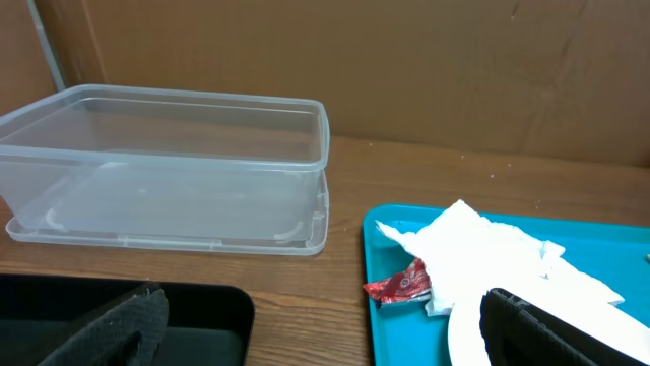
Moving the teal tray near [607, 248] the least distance sideways to touch a side border, which border, left or right, would it touch? right
Within the frame, could more equal-width items be lined up side by side to the right of the teal tray near [607, 248] than to its left? no
